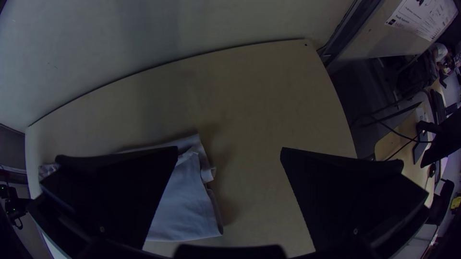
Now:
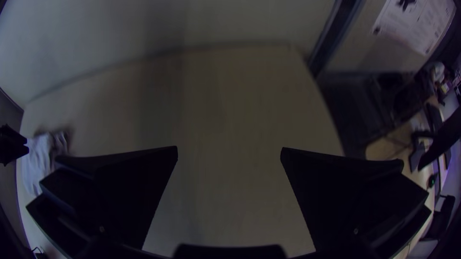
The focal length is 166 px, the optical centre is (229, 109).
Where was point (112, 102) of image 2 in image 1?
[116, 128]
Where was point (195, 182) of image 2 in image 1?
[223, 208]
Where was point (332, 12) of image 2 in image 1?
[352, 5]
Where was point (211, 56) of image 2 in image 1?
[221, 62]
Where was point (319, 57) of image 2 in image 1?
[333, 48]
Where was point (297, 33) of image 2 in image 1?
[314, 27]
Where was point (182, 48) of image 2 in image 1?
[185, 53]
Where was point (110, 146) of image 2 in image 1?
hidden
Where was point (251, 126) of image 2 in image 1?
[275, 147]
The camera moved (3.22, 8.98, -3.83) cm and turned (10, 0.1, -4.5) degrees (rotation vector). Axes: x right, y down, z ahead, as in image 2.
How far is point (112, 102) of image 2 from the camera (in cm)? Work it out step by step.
Match in image 1: (116, 128)
Lens distortion: too large to triangulate
Estimated depth: about 32.2 cm
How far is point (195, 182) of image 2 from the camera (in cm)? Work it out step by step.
Match in image 1: (223, 208)
Lens distortion: too large to triangulate
Estimated depth: about 25.6 cm
